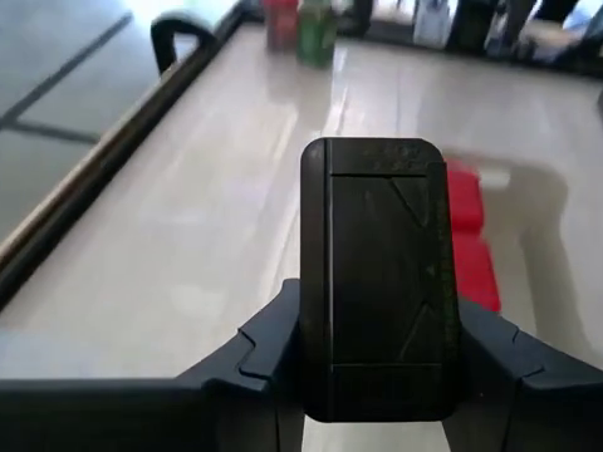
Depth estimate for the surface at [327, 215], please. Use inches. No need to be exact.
Somewhere near 3 in.
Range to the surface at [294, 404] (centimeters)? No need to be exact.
Around 7 cm.
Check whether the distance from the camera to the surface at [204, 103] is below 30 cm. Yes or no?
no
